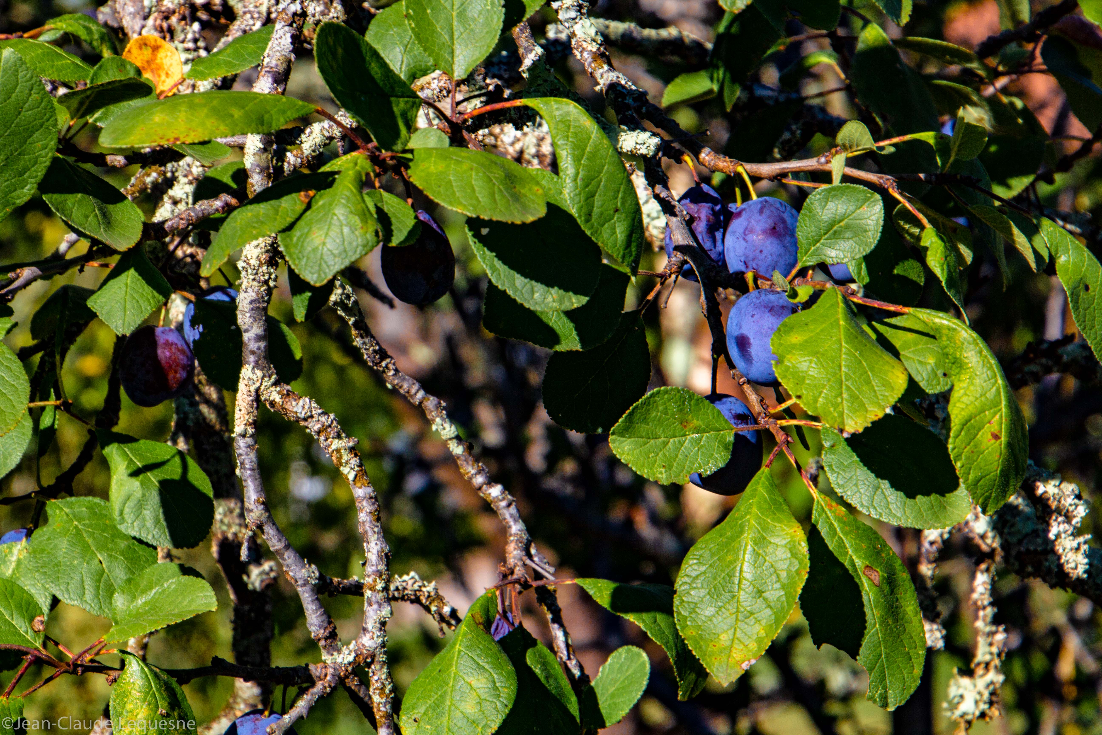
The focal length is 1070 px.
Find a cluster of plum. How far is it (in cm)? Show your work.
Position in the image: (752, 312)
Opposite edges: (741, 490), (747, 202)
Size in pixels = √((747 − 741)² + (490 − 202)²) = 288 px
Physical size ≈ 10.4 cm
Distance from the camera = focal length × physical size / size in pixels = 1070 × 10.4 / 288 = 38.6 cm
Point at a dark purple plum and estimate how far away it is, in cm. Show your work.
Position in the image: (738, 452)
Opposite edges: (729, 494), (740, 400)
Size in pixels = √((740 − 729)² + (494 − 400)²) = 95 px
Physical size ≈ 3.3 cm
Distance from the camera = focal length × physical size / size in pixels = 1070 × 3.3 / 95 = 37.2 cm
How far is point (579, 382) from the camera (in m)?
0.381
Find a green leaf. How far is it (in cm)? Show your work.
Position in the image: (742, 581)
Opposite edges: (709, 669), (775, 484)
Size in pixels = √((775 − 709)² + (669 − 484)²) = 196 px
Physical size ≈ 6.0 cm
Distance from the camera = focal length × physical size / size in pixels = 1070 × 6.0 / 196 = 32.8 cm
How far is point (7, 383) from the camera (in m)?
0.342
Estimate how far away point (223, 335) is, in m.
0.429
